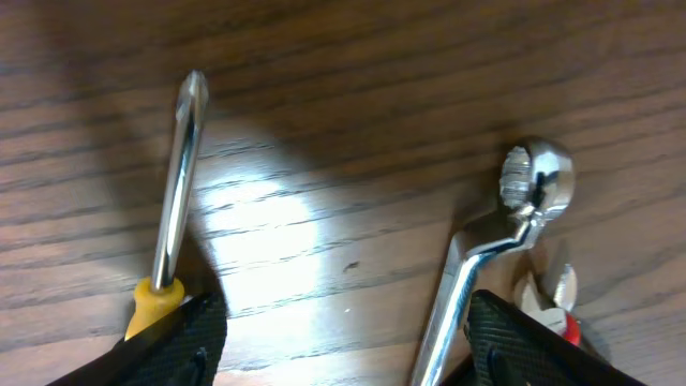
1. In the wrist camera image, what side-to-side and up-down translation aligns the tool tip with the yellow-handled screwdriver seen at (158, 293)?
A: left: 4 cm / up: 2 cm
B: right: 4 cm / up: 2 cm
A
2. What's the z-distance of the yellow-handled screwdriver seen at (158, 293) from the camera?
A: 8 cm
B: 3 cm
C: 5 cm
A
